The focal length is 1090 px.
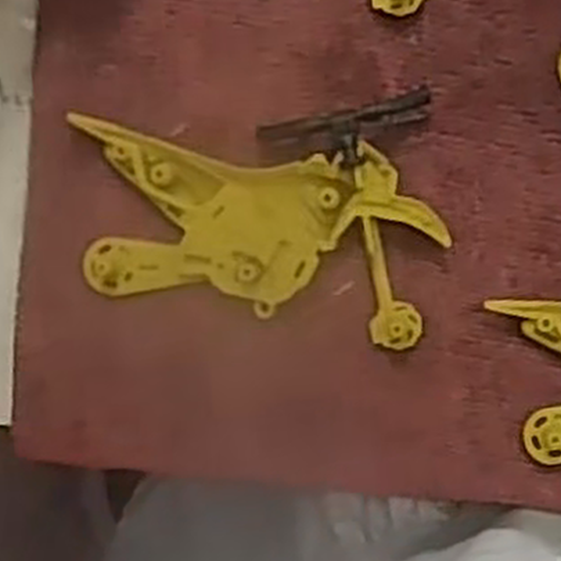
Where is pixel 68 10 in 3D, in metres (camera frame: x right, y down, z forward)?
(-0.059, -0.075, 0.325)

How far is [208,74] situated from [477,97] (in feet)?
0.251

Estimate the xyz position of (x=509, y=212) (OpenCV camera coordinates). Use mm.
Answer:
(65, -19, 309)

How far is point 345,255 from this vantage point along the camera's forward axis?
0.316 metres

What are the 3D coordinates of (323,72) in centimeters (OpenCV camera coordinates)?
(1.3, -5.8, 31.6)

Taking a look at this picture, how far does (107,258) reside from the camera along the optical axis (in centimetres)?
32.3

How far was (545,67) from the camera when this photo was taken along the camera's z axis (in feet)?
1.003

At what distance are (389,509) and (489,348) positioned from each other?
0.102 metres

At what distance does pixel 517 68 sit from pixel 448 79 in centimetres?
2.0

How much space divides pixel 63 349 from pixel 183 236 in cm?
5.0

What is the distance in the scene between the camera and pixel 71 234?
1.070ft

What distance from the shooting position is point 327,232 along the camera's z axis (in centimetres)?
30.9

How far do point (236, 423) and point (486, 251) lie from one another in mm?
90

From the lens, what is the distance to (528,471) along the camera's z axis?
30.8 cm

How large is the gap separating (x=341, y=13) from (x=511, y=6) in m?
0.047

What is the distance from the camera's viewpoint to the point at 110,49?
1.062 feet

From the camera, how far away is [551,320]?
30.2 cm

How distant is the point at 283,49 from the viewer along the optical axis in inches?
12.48
